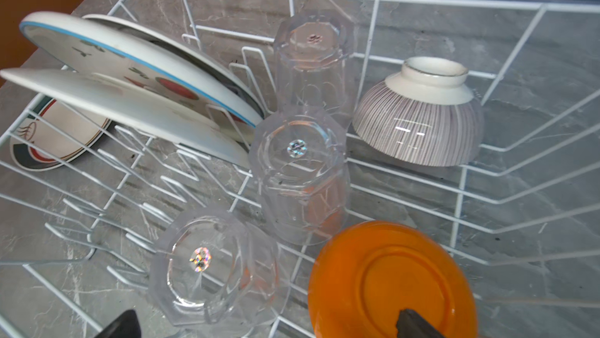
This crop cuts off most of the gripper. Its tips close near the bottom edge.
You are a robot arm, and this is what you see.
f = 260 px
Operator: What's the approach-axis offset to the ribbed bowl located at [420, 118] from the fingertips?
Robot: The ribbed bowl located at [420, 118]: 13.8 cm.
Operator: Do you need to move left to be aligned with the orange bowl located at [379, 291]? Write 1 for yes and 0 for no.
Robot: 0
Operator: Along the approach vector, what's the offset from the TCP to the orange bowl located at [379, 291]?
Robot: 5.0 cm.
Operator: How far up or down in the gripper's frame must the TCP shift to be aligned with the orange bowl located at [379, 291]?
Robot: It's 4.4 cm down.
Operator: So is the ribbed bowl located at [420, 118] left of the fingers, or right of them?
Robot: Should be right.
